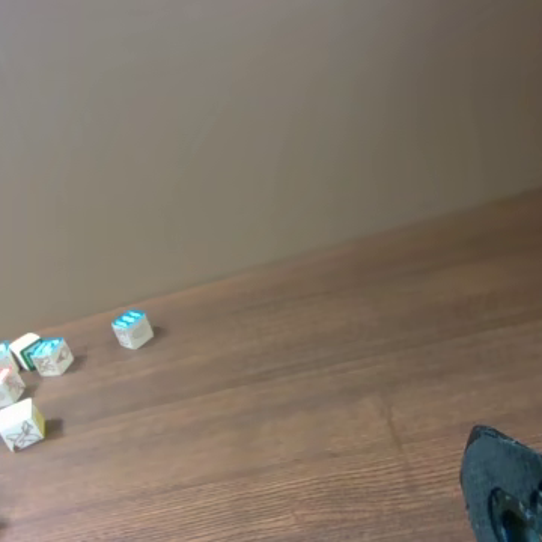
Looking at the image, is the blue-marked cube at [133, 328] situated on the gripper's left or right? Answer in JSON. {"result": "left"}
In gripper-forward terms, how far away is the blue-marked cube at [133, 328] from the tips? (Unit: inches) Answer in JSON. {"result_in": 15}
